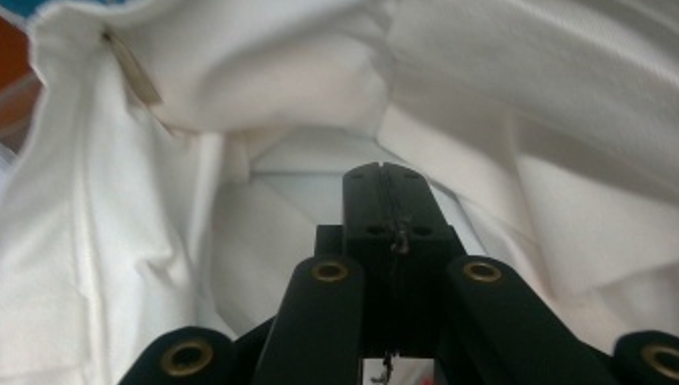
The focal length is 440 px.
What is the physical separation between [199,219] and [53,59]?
3.10 inches

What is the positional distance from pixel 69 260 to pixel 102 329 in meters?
0.029

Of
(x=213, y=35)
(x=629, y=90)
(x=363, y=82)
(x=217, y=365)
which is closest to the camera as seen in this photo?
(x=217, y=365)

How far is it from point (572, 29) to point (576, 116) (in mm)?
34

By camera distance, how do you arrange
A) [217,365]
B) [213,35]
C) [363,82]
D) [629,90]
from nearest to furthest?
[217,365] → [629,90] → [213,35] → [363,82]

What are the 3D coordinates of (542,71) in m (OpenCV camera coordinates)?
(0.069, -0.041, 0.150)

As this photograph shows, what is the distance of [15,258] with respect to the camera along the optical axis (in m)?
0.155

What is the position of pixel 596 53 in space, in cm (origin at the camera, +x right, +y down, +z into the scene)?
(8.1, -4.4, 13.7)

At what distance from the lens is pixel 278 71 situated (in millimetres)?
191

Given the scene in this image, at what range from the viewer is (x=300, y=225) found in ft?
0.815

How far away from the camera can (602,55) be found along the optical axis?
0.447ft

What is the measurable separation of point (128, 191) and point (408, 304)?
13.3 cm

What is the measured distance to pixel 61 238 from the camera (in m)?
0.165

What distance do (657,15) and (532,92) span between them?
1.67 inches

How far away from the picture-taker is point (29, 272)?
15.7 cm

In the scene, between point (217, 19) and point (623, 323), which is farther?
point (623, 323)

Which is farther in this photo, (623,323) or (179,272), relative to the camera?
(623,323)

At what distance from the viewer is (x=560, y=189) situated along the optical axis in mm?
201

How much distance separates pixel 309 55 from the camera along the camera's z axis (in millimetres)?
189

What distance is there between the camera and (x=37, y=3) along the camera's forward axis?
0.273m

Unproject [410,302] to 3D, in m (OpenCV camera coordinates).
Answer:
(0.013, 0.020, 0.080)

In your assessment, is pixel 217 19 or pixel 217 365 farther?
pixel 217 19

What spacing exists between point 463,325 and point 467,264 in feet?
0.040
